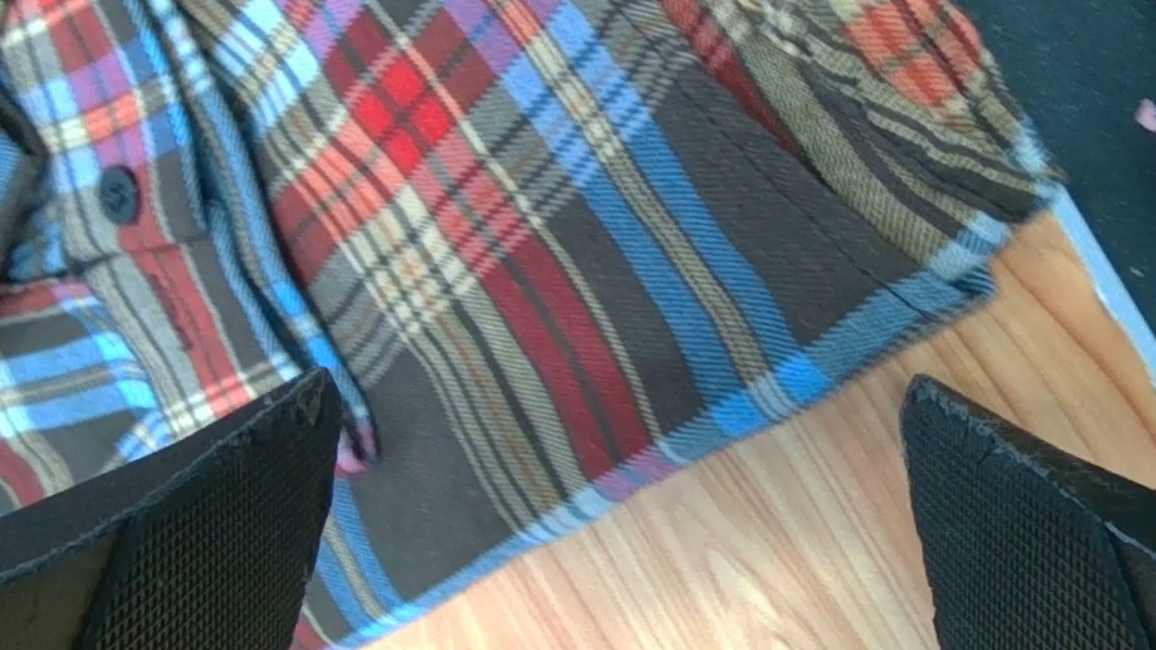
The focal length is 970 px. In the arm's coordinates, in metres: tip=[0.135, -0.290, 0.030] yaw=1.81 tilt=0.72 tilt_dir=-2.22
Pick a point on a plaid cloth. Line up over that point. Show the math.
Plaid cloth: at (409, 61)
Going straight down, the gripper lands at: (666, 368)
Gap right in the image ≈ -0.055 m
Gap up in the image ≈ 0.047 m
Image right, in the arm's axes = (cos(yaw), sin(yaw)) = (cos(1.81), sin(1.81)) = (-0.237, 0.972)
Image up, in the arm's axes = (-sin(yaw), cos(yaw)) = (-0.972, -0.237)
Move = gap right · image right + gap up · image up = -0.055 · (-0.237, 0.972) + 0.047 · (-0.972, -0.237) = (-0.033, -0.065) m
Goal = tip + move = (0.135, -0.290) + (-0.033, -0.065) = (0.102, -0.355) m
Length of the move = √((-0.033)² + (-0.065)²) = 0.073 m
Lined up before moving (within 0.02 m)? 0.073 ≥ 0.02, so no
